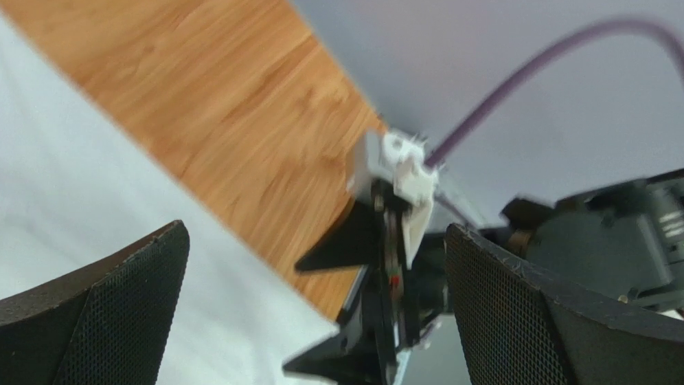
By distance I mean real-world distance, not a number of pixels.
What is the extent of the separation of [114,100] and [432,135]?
0.55m

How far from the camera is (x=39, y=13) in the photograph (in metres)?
0.39

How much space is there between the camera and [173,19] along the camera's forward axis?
50.2 cm

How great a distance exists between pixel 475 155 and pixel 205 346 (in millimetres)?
582

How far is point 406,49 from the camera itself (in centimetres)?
71.1

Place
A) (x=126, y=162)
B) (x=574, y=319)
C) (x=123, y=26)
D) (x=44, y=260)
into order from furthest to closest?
(x=123, y=26) → (x=126, y=162) → (x=44, y=260) → (x=574, y=319)

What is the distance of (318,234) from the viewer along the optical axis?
56.7 cm

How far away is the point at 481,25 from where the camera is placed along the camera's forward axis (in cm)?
65.4

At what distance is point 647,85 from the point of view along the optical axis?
64.5 cm

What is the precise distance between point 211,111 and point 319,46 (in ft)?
0.85

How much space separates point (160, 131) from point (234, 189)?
0.330 feet

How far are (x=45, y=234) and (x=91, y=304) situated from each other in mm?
326

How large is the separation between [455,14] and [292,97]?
0.27m

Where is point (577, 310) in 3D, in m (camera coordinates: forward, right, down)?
(0.081, 0.041, 0.021)

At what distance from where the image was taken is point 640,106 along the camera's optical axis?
0.67m

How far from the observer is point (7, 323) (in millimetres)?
66

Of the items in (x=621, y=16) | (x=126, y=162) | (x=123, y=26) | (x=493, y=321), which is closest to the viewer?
(x=493, y=321)

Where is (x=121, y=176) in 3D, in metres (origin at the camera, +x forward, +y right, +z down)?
(0.406, -0.208, -0.015)

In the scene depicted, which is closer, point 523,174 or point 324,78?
point 324,78

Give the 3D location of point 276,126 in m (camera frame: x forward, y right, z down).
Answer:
(0.571, -0.086, -0.086)

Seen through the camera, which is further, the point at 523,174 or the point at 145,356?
the point at 523,174

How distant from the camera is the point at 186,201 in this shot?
447 mm

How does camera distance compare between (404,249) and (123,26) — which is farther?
(123,26)
